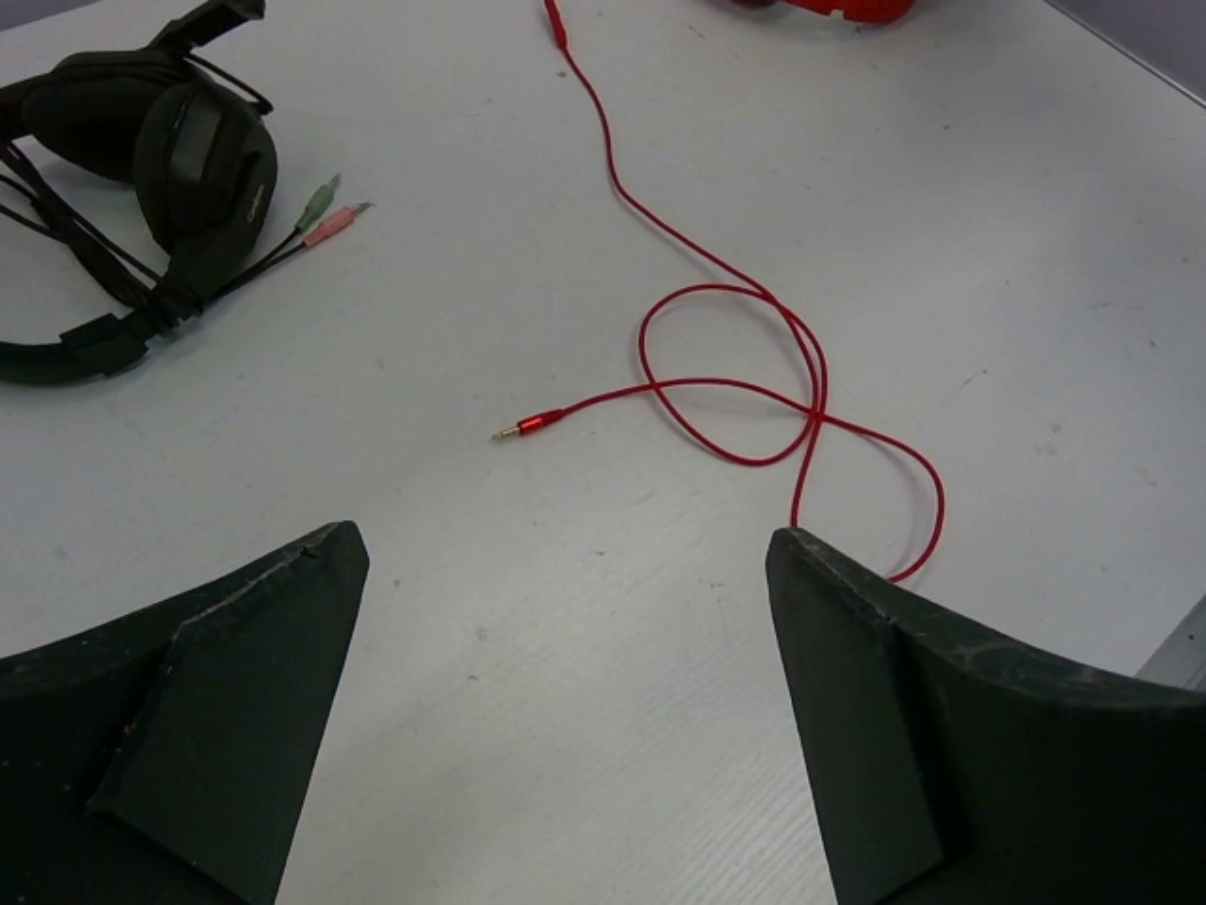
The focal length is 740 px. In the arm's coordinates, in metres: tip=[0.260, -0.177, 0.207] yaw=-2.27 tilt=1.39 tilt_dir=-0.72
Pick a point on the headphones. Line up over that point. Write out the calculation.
Headphones: at (140, 117)
Spot straight below the gripper: (534, 712)
Offset right in the image ≈ -0.208 m
Offset up in the image ≈ 0.268 m
Image right, in the arm's axes = (cos(yaw), sin(yaw)) = (cos(-2.27), sin(-2.27)) = (-0.644, -0.765)
Image up, in the arm's axes = (-sin(yaw), cos(yaw)) = (0.765, -0.644)
Move = offset right * image right + offset up * image up = -0.208 * (-0.644, -0.765) + 0.268 * (0.765, -0.644) = (0.339, -0.013) m
Target = tip + move = (0.260, -0.177) + (0.339, -0.013) = (0.599, -0.190) m
Distance to move = sqrt(0.339^2 + (-0.013)^2) = 0.339 m
Lined up before moving (within 0.02 m)? 0.339 >= 0.02, so no
